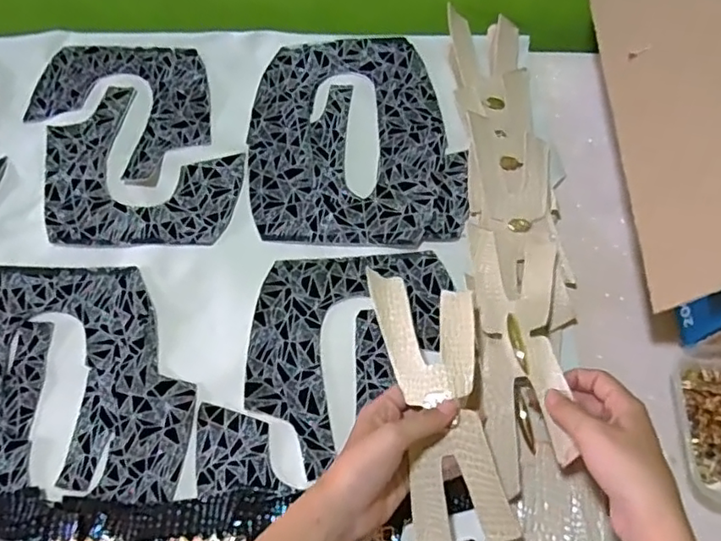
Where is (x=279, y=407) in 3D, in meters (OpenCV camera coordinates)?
(-0.066, 0.112, 0.485)

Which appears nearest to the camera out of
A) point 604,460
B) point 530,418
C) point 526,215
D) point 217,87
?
point 604,460

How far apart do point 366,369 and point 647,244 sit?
243 mm

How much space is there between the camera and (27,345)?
0.512m

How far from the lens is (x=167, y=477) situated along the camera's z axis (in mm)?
474

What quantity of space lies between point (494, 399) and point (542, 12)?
0.404 metres

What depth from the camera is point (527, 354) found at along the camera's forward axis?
466mm

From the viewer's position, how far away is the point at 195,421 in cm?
48.8

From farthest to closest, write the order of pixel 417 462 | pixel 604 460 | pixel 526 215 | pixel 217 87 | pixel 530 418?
pixel 217 87 > pixel 526 215 > pixel 530 418 > pixel 417 462 > pixel 604 460

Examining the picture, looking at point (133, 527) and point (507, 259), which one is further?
point (507, 259)

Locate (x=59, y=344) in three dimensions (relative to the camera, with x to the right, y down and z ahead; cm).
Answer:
(-26.1, 6.4, 51.6)

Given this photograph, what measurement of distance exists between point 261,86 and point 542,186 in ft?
0.975

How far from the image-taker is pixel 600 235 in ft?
1.822

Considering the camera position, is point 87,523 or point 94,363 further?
point 94,363

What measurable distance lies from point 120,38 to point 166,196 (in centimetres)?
21.7

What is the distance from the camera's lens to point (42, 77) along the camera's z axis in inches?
24.25

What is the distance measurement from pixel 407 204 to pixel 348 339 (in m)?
0.141

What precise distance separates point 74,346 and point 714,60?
54.9 cm

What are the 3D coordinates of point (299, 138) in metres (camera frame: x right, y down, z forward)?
(-0.060, -0.130, 0.586)

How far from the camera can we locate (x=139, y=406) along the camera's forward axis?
492 mm

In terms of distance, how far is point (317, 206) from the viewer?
0.552 metres

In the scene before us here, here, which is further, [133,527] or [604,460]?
[133,527]

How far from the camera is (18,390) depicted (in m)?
0.504
